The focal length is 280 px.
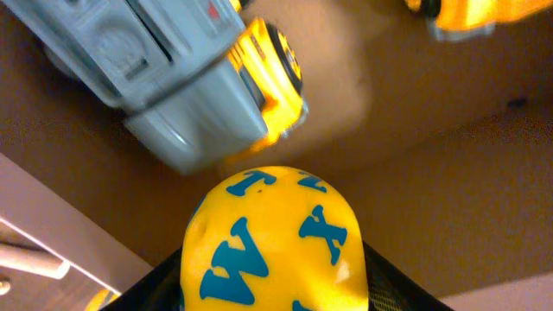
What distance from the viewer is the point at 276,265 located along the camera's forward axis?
67 millimetres

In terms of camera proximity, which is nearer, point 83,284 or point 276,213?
point 276,213

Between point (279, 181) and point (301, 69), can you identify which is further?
point (301, 69)

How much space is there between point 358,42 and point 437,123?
0.07m

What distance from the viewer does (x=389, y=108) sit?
0.15 m

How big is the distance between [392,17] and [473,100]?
0.07 metres

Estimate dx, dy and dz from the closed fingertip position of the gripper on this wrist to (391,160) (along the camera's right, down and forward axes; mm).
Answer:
(69, -31, 73)

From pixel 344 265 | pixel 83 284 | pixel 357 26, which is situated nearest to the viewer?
pixel 344 265

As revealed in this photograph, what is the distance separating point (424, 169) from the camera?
14.9cm

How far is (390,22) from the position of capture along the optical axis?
0.424 feet

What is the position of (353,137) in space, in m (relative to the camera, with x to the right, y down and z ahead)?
(0.045, -0.011, 0.165)

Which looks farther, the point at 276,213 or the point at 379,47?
the point at 379,47

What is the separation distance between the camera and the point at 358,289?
2.83 inches

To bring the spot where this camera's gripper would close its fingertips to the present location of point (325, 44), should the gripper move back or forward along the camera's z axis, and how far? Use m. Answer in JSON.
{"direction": "forward", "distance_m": 0.041}

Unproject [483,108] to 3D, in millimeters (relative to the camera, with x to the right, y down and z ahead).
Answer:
(112, -26, 151)

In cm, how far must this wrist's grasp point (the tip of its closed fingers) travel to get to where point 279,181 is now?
3.1

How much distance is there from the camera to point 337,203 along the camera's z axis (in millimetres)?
81

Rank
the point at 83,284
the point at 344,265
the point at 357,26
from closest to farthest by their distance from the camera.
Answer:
1. the point at 344,265
2. the point at 357,26
3. the point at 83,284

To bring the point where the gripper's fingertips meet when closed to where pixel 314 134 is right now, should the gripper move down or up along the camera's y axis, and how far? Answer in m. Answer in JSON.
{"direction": "up", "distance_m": 0.047}

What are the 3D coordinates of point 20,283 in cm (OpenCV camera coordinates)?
(-24.8, 12.3, 26.8)

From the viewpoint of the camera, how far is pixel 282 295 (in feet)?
0.21

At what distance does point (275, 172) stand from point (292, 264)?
28 millimetres

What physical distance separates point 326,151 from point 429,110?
6.1cm

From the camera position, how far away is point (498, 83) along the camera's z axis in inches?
5.65

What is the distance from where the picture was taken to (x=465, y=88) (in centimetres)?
14.6

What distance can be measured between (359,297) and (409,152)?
115 mm
